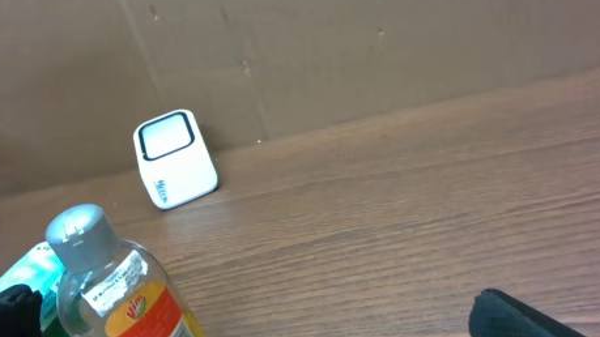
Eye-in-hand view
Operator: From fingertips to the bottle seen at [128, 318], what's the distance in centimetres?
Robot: approx. 16.2 cm
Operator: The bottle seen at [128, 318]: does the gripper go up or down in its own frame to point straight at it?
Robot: down
